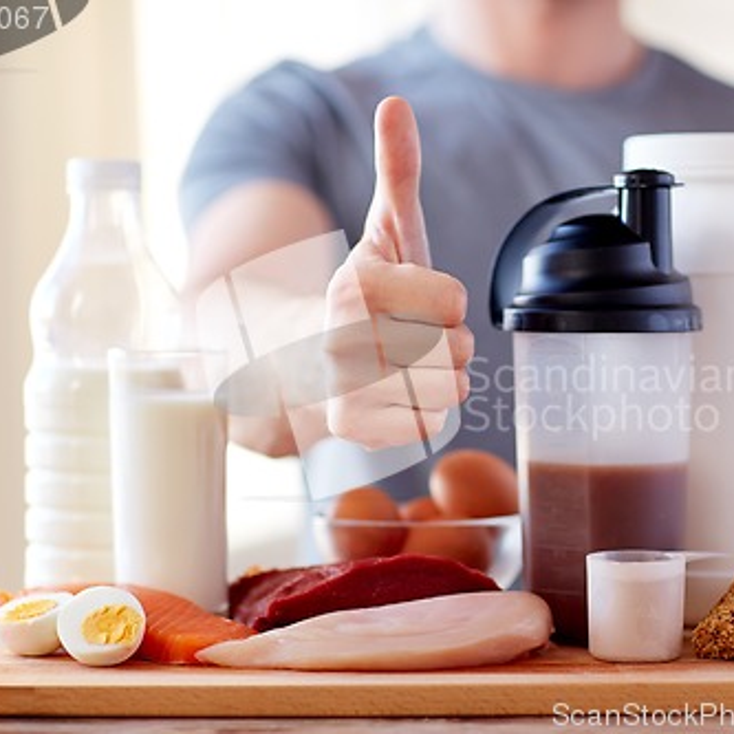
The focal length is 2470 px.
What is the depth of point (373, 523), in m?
1.29
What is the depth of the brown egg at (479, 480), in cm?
129.6
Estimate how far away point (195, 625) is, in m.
1.15
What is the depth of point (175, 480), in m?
1.25
